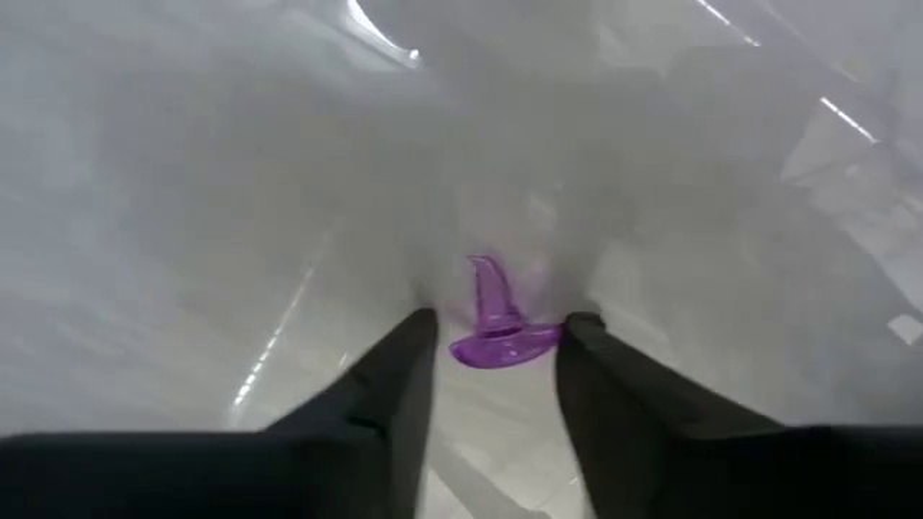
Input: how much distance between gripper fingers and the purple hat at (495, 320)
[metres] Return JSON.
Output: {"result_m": 0.01}
